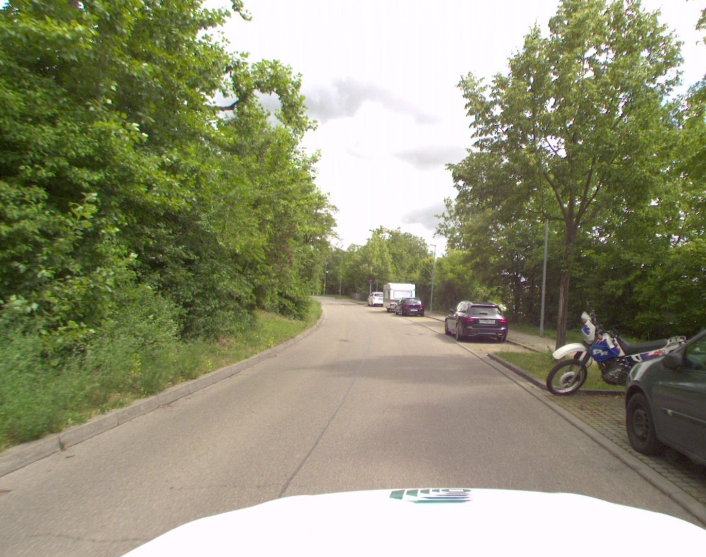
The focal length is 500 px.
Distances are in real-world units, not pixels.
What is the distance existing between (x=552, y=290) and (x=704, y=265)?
10.1 meters

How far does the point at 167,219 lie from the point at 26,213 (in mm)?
4938

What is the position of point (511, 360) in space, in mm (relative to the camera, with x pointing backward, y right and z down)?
(-11222, 3760, 1887)

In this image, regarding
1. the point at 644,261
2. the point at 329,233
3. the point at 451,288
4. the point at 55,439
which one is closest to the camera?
the point at 55,439

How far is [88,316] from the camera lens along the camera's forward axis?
24.6 feet

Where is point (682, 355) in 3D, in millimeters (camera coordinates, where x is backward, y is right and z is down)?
(-3933, 2856, 660)

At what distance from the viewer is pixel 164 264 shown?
9.78m

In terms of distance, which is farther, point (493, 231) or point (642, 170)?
point (493, 231)

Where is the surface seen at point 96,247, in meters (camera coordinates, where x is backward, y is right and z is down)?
(-7.90, -3.63, -0.43)

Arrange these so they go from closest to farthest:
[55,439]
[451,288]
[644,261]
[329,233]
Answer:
[55,439], [644,261], [329,233], [451,288]

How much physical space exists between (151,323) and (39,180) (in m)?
3.12

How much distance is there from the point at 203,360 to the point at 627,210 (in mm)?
8457

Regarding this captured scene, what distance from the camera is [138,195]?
26.5ft

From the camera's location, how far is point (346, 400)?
7776mm

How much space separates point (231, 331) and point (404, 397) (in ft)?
19.4

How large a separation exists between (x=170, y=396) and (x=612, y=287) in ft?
47.8

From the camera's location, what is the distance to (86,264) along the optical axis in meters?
7.39

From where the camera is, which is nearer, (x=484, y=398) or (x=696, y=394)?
(x=696, y=394)

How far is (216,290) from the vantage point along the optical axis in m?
11.3

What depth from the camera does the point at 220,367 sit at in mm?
10388

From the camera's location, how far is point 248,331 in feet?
47.9

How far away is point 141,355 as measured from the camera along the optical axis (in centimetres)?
765

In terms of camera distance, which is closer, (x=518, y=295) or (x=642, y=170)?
(x=642, y=170)
